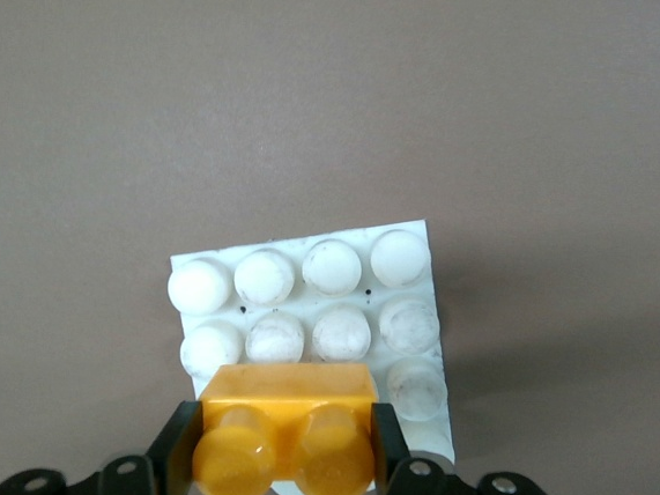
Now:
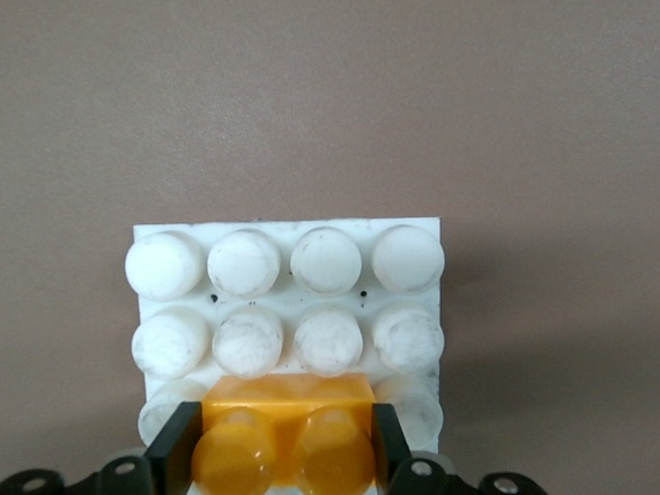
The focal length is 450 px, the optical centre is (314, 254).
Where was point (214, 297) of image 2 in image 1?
[243, 309]
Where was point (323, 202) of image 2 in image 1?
[327, 219]
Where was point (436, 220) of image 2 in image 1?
[422, 222]
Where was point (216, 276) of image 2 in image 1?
[242, 291]
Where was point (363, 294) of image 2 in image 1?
[368, 292]
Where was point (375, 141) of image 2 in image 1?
[367, 163]
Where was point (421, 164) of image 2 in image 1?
[408, 178]
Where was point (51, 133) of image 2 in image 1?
[96, 183]
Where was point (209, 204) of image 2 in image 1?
[232, 229]
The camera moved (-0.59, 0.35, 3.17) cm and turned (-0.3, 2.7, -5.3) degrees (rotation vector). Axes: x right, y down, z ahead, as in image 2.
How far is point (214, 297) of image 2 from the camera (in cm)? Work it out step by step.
In image 1: (243, 309)
Lens distortion: small
Without the rotation = (243, 309) rotated by (0.3, -2.7, 5.3) degrees = (216, 299)
Shift in x = 216 - 214 = 2 px, too small to triangulate
Depth by eye: about 18.2 cm
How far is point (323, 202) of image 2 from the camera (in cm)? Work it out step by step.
In image 1: (327, 219)
Lens distortion: small
Without the rotation = (327, 219) rotated by (0.3, -2.7, 5.3) degrees = (309, 217)
Shift in y = 217 - 202 = 15 px
Pixels from centre = 217 - 254 = -37 px
Depth = (focal length * move down - pixels from centre * move ahead) / shift = (450 * 0.35 - (-37) * 3.17) / 15 = (157.5 - (-117.29)) / 15 = 274.79 / 15 = 18.3 cm
